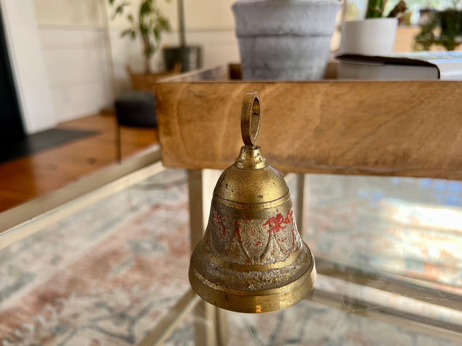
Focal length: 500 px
Let me know the depth of the bell rim @ (254, 296). No need to be exact.
=> about 25 cm
distance camera the brass bell @ (252, 235)
No need to be exact.
=> about 25 cm
how long the bell handle loop @ (250, 119) in real life
No need to be exact.
=> about 3 cm
what is distance of the bell handle loop @ (250, 119) to the camera
No need to be exact.
=> about 23 cm
Could you tell me how long the bell rim @ (254, 296) is in the real world? No need to be exact.
=> about 6 cm
